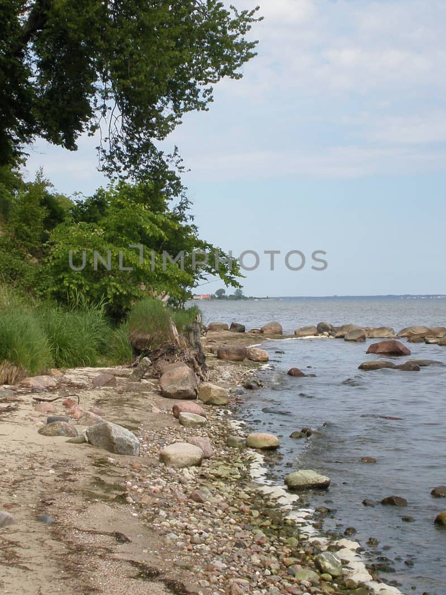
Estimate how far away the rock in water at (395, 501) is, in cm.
729.7
